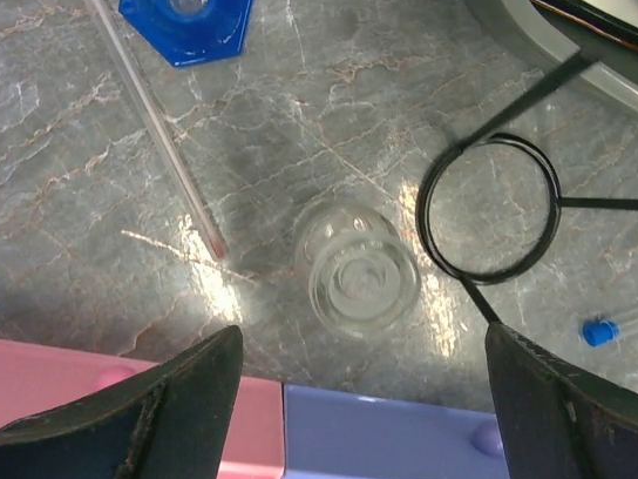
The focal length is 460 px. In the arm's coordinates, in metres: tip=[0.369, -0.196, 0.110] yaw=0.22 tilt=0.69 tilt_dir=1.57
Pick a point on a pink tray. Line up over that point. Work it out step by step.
Pink tray: at (32, 378)
Going straight down, the gripper lands at: (358, 327)
Offset right in the picture ≈ -0.136 m
Offset up in the picture ≈ -0.033 m
Picture right, in the arm's axes = (cos(yaw), sin(yaw)) = (cos(0.22), sin(0.22)) = (0.976, 0.218)
Picture up, in the arm's axes = (-sin(yaw), cos(yaw)) = (-0.218, 0.976)
Move = offset right × picture right + offset up × picture up = -0.136 × (0.976, 0.218) + (-0.033) × (-0.218, 0.976) = (-0.126, -0.062) m
Target = tip + move = (0.369, -0.196) + (-0.126, -0.062) = (0.243, -0.258) m
Distance to move = √((-0.126)² + (-0.062)²) = 0.140 m
Lined up before the move (within 0.02 m)? 0.140 ≥ 0.02, so no
